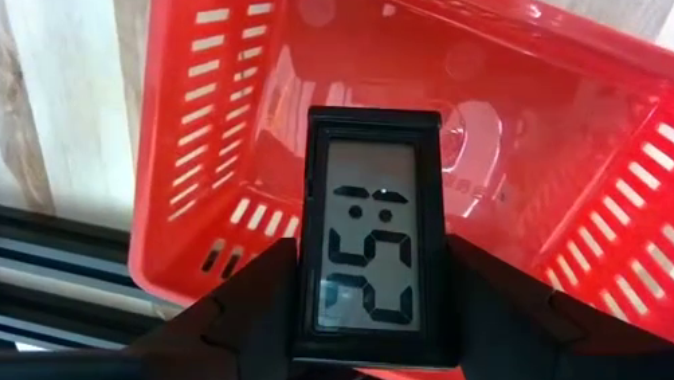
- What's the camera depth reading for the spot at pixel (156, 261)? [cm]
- About 14.1 cm.
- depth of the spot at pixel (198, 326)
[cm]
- About 6.5 cm.
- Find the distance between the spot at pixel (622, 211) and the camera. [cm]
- About 14.4 cm.
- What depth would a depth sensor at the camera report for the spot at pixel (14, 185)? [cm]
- About 20.8 cm.
